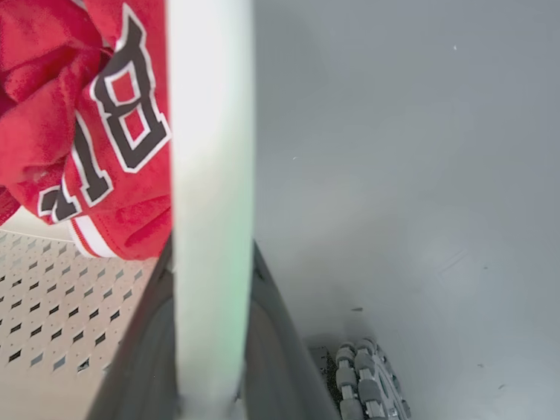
[INFO] pixel (x=68, y=105) depth value: 13.1cm
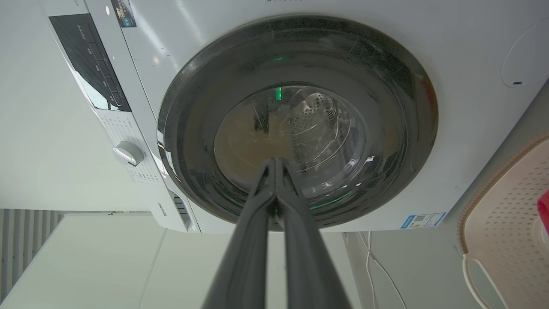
[INFO] the basket near (x=501, y=223) depth value: 40.2cm
